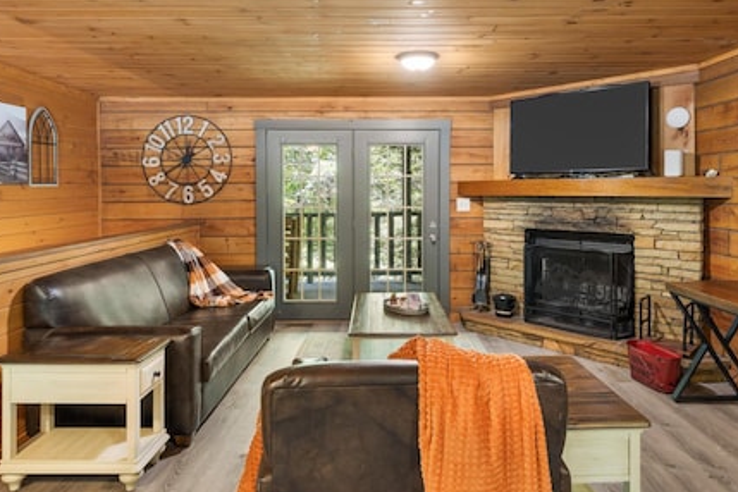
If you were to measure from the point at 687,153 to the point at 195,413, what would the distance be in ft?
12.4

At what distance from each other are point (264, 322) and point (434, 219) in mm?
1895

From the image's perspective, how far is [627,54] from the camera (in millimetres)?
3452

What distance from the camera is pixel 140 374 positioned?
2.49 metres

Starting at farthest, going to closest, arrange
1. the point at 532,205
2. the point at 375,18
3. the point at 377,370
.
the point at 532,205
the point at 375,18
the point at 377,370

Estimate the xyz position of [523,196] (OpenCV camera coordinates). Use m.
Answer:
(1.41, -0.45, 4.74)

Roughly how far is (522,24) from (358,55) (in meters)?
1.15

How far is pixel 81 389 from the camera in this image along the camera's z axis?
2.46 meters

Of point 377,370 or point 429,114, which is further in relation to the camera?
point 429,114

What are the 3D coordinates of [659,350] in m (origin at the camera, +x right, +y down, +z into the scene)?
(1.95, 0.69, 3.56)

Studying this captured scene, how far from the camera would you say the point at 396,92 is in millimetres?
4774

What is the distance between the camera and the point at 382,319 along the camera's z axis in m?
3.60

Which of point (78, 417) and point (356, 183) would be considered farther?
point (356, 183)

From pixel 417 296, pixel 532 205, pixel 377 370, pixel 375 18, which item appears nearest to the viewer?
pixel 377 370

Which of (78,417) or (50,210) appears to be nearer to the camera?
(78,417)

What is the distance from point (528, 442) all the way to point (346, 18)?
2.26 m

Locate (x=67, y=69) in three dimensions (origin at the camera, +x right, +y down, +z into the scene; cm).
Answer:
(-229, -135, 402)

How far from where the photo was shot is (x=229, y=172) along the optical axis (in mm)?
5217

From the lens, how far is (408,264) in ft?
17.3

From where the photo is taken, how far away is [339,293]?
5.33 m

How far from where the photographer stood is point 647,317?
4103 mm

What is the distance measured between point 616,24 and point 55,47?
3.46m

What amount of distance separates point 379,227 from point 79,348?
311 cm
